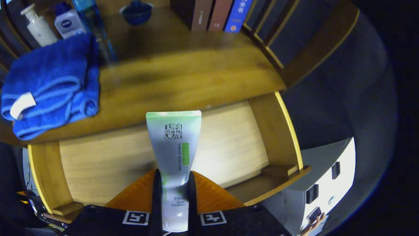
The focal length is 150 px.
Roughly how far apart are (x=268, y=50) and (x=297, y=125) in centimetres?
73.2

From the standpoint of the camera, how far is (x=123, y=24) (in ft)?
0.79

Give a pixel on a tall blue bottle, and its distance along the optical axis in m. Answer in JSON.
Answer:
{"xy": [94, 23], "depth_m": 0.163}

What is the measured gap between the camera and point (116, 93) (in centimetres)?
18.8

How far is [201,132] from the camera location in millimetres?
295

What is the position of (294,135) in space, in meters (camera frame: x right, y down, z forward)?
(0.158, 0.037, 0.249)

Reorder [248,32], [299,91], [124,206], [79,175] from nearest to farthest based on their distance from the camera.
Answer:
[124,206], [79,175], [248,32], [299,91]

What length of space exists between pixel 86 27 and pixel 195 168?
371mm

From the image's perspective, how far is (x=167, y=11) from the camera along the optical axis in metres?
0.28

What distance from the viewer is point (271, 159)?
1.007 feet

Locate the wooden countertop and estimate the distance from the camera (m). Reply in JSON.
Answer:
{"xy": [183, 77], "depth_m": 0.222}

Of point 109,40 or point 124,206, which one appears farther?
point 109,40

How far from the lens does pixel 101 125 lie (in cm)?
16.7

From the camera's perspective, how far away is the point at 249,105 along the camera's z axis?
0.34 m

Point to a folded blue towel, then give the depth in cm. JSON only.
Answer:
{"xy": [52, 84], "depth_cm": 10.8}

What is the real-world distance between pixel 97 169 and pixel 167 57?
27.6cm

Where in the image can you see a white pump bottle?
[38,26]

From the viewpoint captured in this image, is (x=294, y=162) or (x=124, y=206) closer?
(x=124, y=206)

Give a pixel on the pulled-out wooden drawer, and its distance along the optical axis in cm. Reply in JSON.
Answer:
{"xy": [99, 166], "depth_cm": 22.2}

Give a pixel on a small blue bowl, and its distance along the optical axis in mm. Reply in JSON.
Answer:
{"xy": [137, 11], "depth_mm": 206}

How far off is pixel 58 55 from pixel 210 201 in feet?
0.87

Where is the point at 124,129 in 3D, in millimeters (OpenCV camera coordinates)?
(-160, 27, 258)

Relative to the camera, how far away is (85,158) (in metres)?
0.22
